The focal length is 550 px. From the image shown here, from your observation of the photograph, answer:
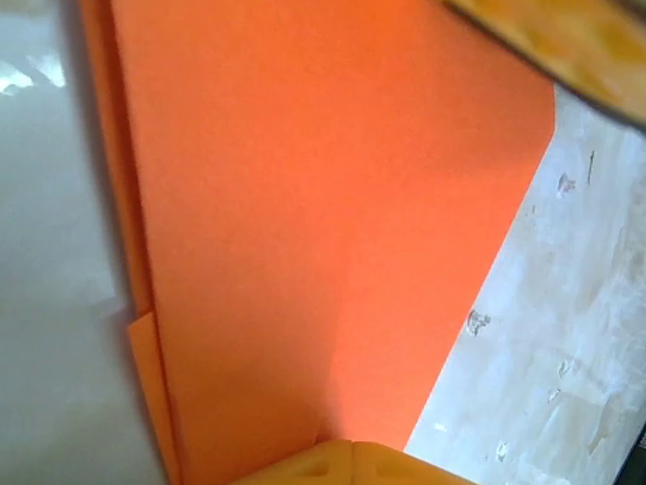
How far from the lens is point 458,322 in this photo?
0.385 feet

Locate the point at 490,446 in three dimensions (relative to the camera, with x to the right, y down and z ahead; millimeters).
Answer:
(47, 57, 149)

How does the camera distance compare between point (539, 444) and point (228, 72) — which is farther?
point (539, 444)

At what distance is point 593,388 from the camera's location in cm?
22.6

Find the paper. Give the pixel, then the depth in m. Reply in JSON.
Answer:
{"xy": [329, 207], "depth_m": 0.080}

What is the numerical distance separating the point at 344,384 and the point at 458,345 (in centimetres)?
4.0

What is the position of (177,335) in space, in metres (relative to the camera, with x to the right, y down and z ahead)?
(-0.017, 0.011, 0.065)

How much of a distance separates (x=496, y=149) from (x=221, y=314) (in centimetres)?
7.0

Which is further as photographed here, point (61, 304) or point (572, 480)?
point (572, 480)

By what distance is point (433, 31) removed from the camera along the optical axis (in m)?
0.09

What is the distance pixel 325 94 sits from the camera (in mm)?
75

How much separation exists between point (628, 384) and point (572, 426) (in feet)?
0.31

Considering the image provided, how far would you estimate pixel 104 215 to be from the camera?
0.06 metres

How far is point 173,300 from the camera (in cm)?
6.3

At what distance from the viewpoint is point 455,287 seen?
11.3cm

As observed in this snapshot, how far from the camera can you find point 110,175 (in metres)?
0.06

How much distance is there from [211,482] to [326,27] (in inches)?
2.43

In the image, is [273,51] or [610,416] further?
[610,416]
